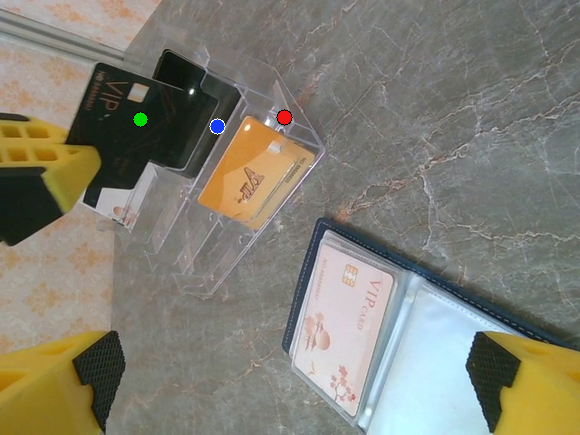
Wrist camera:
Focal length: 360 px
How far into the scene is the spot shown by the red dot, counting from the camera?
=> 24.4 cm
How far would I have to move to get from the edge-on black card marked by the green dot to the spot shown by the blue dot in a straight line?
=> 5.2 cm
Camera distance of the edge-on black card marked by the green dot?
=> 22.6 cm
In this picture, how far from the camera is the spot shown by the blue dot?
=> 25.3 cm
